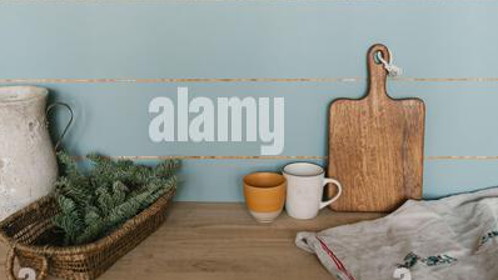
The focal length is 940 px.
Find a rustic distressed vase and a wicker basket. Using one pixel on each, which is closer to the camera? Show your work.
Rustic distressed vase: pixel (9, 149), depth: about 164.2 cm
Wicker basket: pixel (71, 259), depth: about 148.8 cm
Comparison: 148.8 < 164.2
Closer to the camera: wicker basket
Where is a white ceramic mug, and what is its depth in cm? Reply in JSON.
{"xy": [307, 190], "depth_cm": 171.6}
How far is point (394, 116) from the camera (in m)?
1.751
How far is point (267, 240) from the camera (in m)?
1.655
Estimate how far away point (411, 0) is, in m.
1.733
